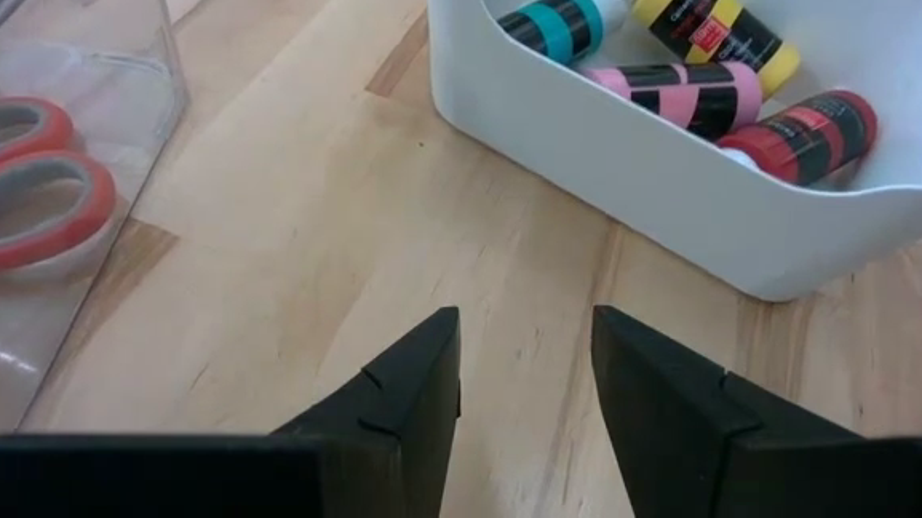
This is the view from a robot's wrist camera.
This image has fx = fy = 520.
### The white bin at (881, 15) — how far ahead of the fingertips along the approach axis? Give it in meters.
0.140 meters

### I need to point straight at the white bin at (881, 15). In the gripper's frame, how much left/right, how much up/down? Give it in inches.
right: 6.2 inches and up: 2.7 inches

